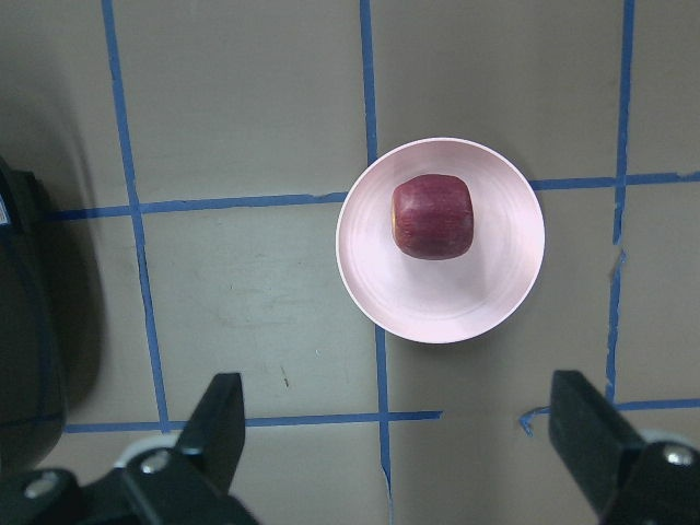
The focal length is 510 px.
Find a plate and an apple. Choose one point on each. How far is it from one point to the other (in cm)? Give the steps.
Plate: at (429, 301), depth ≈ 51.8 cm
Apple: at (431, 205), depth ≈ 42.6 cm
Offset across the image ≈ 8.8 cm
Depth offset = 51.8 − 42.6 = 9.2 cm
Distance = √(offset across the image² + depth offset²) = √(8.8² + 9.2²) = 12.7 cm
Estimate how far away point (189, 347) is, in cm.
54.1
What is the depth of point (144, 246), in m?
0.521
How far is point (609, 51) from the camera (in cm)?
47.6
